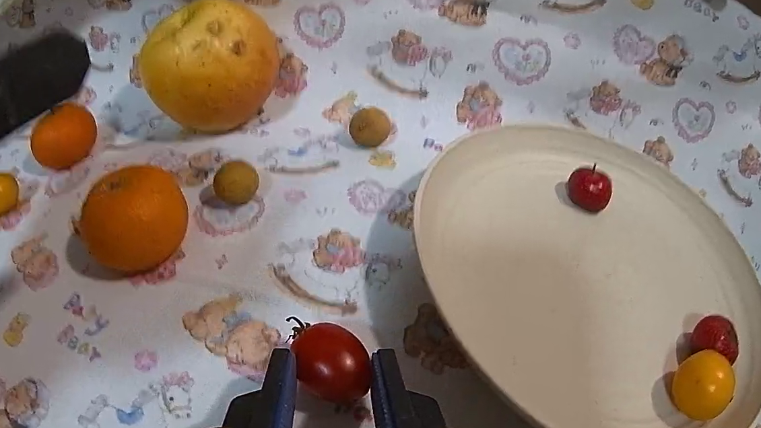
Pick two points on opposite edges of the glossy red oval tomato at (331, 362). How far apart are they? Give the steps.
Real size ≈ 2.4 cm
Edge pixels: (328, 322), (334, 401)
Size in pixels = √((334 - 328)² + (401 - 322)²) = 79 px
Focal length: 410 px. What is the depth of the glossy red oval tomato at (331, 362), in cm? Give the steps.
Distance from the camera = focal length · real size / size in pixels = 410 · 2.4 / 79 = 12.5 cm
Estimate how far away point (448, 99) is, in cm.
24.7
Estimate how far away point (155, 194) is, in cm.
16.0
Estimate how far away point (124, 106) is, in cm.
29.2
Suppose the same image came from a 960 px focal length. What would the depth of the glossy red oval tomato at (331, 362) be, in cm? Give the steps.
Distance from the camera = focal length · real size / size in pixels = 960 · 2.4 / 79 = 29.2 cm
